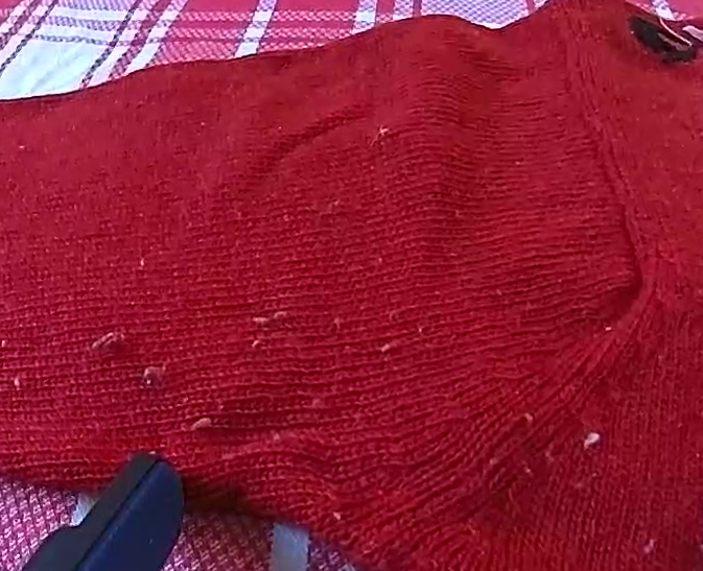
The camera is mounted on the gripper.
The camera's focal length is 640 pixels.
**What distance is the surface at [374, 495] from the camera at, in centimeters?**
11.1 centimeters

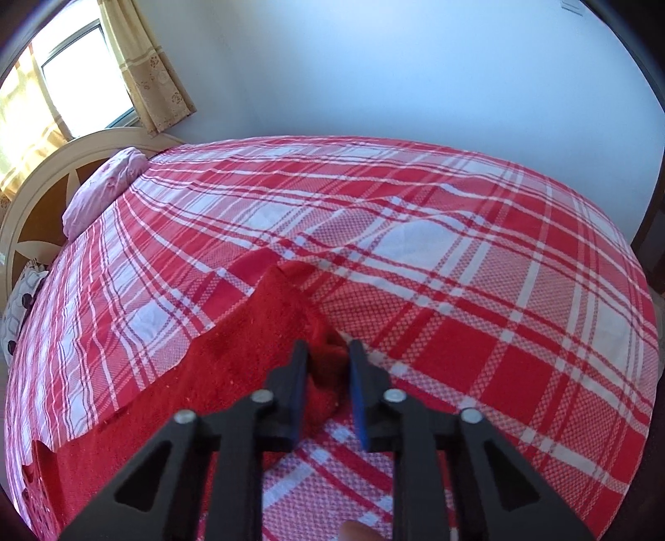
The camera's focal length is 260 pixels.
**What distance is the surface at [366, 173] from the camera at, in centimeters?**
28.1 centimeters

